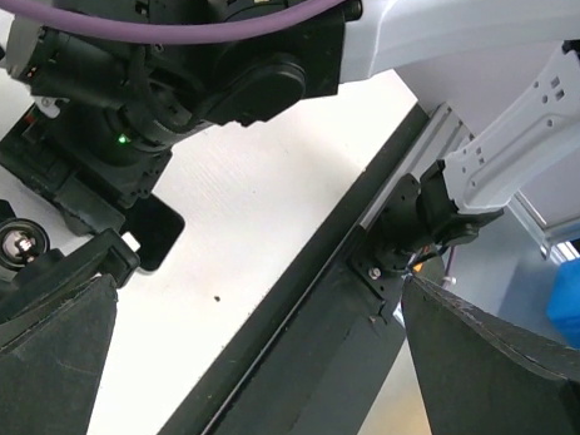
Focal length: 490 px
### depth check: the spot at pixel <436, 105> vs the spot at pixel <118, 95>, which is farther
The spot at pixel <436, 105>.

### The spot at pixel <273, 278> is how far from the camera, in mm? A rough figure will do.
517 mm.

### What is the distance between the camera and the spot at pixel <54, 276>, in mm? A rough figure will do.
213 mm.

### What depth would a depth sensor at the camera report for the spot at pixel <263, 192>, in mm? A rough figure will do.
552 mm.

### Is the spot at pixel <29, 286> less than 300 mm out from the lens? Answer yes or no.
Yes.

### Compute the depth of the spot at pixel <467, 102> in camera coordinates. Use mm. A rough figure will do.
824 mm.

